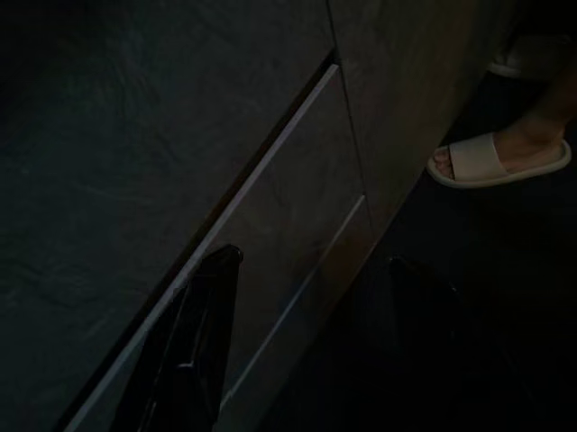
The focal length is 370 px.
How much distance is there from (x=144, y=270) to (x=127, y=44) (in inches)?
5.45

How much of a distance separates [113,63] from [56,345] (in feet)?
0.528

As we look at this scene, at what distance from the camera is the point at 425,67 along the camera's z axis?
47.4cm

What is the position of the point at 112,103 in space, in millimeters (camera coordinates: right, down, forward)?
(-80, -49, 163)

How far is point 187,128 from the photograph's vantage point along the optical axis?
0.676 feet

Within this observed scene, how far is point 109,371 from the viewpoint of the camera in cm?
25.6

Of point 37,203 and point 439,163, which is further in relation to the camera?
point 439,163

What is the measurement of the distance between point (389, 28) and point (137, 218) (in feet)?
0.946

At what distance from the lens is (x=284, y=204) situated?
347 millimetres

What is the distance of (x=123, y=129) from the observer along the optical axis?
0.175m

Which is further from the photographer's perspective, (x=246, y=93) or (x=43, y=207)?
(x=246, y=93)

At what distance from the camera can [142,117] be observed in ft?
0.588

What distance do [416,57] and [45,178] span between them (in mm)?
411

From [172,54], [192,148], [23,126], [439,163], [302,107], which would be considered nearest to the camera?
[23,126]

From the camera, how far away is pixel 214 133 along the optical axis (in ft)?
0.741

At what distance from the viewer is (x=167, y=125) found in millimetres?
193

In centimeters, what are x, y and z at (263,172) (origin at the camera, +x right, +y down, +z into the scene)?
(-2.1, -3.1, 29.1)

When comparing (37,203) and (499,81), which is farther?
(499,81)

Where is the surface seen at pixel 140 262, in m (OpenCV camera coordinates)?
(-0.095, 0.032, 0.229)

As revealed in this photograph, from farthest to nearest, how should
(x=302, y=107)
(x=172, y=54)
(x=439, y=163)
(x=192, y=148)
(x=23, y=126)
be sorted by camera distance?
(x=439, y=163) > (x=302, y=107) > (x=192, y=148) > (x=172, y=54) > (x=23, y=126)

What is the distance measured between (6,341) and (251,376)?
15.50 inches

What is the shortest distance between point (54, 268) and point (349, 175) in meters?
0.330

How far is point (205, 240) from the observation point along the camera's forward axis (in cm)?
27.4
